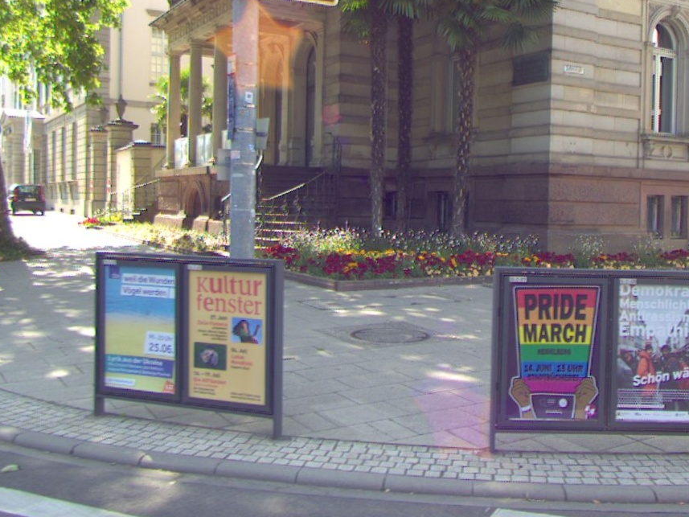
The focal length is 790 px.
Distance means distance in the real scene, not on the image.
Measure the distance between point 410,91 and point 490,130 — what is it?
3545 millimetres

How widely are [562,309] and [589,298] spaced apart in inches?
7.1

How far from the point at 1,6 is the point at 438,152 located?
12208 mm

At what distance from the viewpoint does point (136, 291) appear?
219 inches

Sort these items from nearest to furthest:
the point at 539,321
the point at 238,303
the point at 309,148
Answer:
the point at 539,321 → the point at 238,303 → the point at 309,148

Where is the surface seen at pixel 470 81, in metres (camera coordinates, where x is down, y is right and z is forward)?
(-3.92, 2.92, 17.98)

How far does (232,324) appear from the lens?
528 centimetres

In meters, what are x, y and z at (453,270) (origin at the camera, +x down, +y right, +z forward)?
(0.19, 1.83, 13.18)

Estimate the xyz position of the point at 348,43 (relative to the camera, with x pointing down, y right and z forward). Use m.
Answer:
(-5.25, 0.12, 19.87)

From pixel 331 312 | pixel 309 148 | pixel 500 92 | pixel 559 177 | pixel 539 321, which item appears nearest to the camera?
pixel 539 321

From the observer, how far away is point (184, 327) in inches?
212

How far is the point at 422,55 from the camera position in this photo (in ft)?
64.7

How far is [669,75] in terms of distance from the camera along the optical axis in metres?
18.1

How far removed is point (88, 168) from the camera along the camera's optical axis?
37095 millimetres

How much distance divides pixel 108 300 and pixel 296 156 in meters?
16.9

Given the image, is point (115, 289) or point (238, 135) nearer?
point (115, 289)

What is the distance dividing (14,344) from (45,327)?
95 centimetres

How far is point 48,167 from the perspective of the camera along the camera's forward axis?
1880 inches

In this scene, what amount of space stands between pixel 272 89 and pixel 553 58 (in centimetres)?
1042

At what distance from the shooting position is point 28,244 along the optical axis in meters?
17.9

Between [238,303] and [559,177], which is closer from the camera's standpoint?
[238,303]

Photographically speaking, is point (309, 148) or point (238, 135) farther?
point (309, 148)

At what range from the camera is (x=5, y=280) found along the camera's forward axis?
12316 mm
